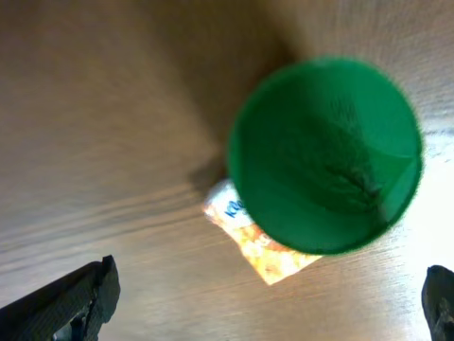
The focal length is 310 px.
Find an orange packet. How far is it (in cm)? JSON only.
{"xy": [265, 251], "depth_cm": 19.6}
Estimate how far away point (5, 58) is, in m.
0.173
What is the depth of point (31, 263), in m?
0.244
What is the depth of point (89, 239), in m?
0.230
